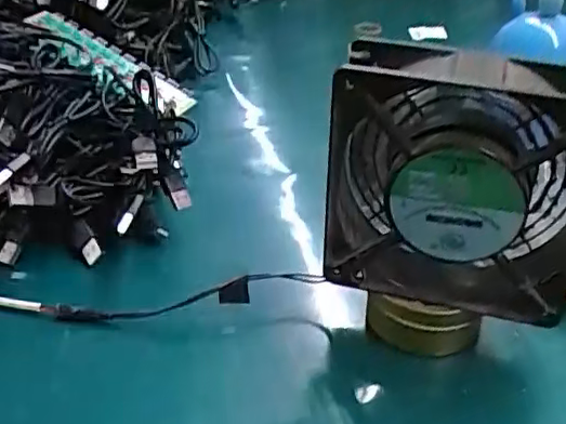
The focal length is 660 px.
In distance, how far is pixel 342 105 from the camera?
11.12 inches

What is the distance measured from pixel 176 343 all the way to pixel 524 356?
18.7 centimetres

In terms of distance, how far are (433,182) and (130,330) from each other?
0.180 metres

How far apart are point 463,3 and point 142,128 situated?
2.594 feet

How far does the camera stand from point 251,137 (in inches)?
21.24

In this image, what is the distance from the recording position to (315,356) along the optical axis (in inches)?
14.47

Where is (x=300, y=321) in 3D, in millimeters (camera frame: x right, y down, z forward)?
(10, 63, 381)

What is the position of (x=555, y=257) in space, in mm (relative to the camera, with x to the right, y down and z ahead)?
(132, 22, 317)

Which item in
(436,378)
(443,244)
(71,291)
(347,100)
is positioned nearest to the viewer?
(347,100)

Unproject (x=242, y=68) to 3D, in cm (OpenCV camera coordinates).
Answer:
(-4.0, -14.4, 67.1)

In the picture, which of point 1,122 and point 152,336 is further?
point 1,122

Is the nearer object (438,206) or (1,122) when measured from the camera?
(438,206)

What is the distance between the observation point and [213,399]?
325 mm

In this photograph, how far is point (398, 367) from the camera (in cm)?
35.2

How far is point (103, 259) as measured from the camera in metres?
0.407

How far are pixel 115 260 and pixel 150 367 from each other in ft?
0.313

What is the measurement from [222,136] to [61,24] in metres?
0.150

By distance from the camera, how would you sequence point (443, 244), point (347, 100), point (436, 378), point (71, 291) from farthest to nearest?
point (71, 291)
point (436, 378)
point (443, 244)
point (347, 100)

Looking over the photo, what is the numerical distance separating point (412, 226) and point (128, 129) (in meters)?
0.198

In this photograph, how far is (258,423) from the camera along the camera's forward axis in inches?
12.48

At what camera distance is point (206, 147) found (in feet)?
1.742

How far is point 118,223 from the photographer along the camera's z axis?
1.323 feet

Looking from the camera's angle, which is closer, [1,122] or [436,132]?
[436,132]
